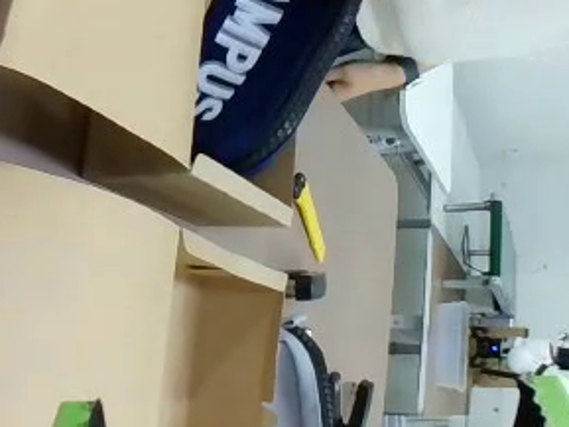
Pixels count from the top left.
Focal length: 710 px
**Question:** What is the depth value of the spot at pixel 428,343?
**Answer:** About 2.11m.

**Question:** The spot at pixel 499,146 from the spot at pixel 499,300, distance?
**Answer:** About 1.31m.

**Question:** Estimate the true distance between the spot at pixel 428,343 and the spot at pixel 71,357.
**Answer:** About 1.88m.

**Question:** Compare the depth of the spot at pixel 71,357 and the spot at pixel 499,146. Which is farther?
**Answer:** The spot at pixel 499,146.

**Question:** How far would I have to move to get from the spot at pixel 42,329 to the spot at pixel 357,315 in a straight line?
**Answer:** About 0.79m.

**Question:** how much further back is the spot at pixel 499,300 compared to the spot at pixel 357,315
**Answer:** About 1.51m.

